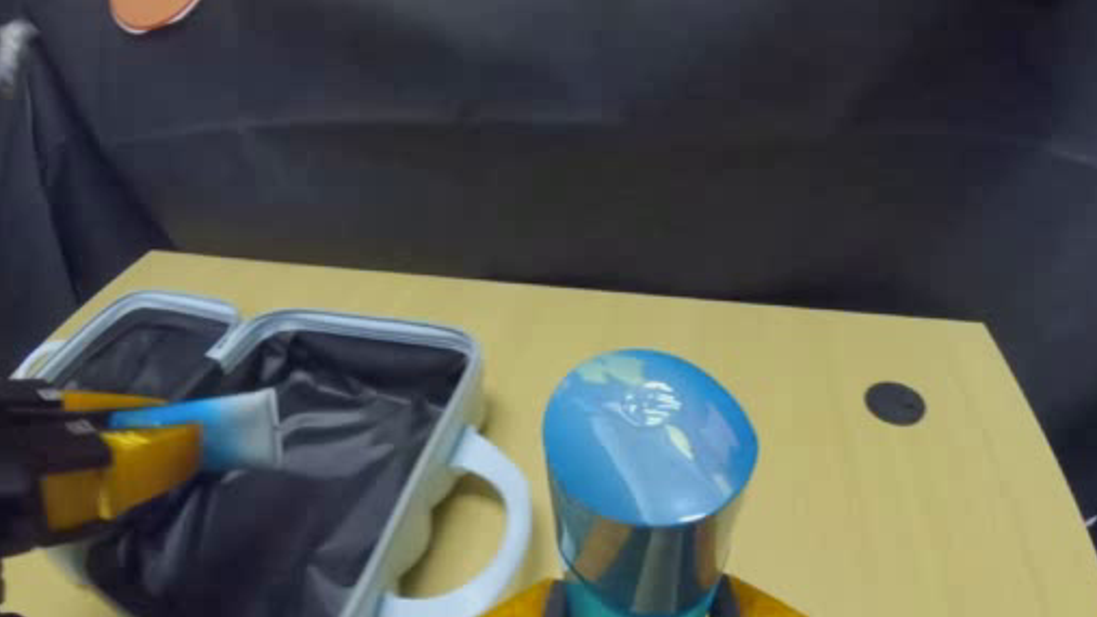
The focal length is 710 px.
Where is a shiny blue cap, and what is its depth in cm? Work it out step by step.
Location: (650, 444)
Edge pixels: (544, 437), (756, 437)
Span in pixels = 756 - 544 = 212 px
Real span ≈ 3.0 cm
Depth = focal length × real span / span in pixels = 710 × 3.0 / 212 = 10.0 cm
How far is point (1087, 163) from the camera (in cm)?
61.9
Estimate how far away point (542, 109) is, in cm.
65.2
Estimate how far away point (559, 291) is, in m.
0.74
